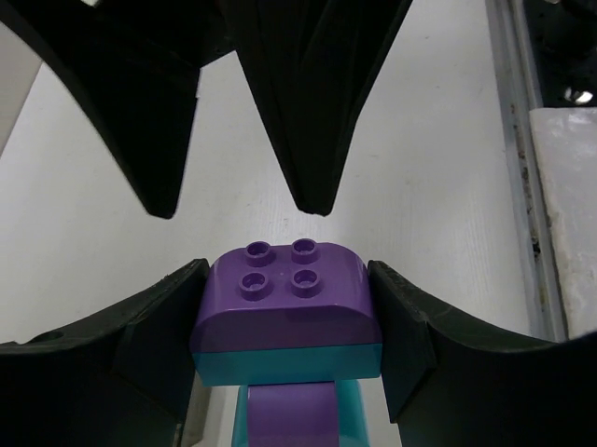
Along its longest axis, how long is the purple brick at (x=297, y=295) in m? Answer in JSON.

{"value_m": 0.054}

